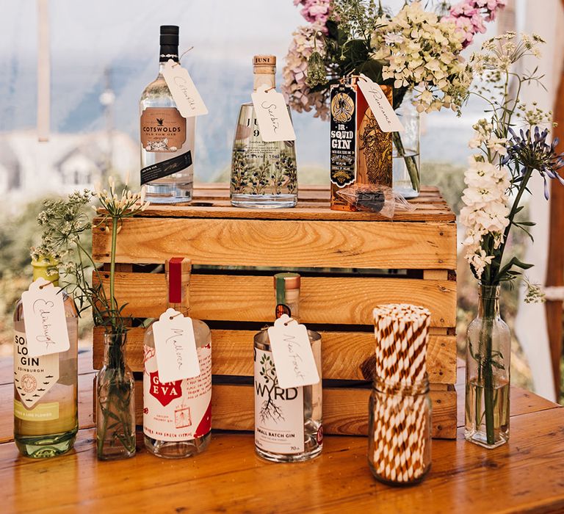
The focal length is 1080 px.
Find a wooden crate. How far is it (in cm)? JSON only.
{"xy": [327, 290], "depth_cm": 144.9}
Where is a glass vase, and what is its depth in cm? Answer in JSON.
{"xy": [487, 373], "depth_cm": 143.3}
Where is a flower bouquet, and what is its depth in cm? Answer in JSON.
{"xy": [499, 217], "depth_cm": 137.3}
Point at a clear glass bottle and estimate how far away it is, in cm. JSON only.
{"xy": [40, 383], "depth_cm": 137.8}
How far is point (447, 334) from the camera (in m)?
1.45
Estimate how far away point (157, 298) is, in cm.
147.0
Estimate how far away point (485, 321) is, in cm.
144.0
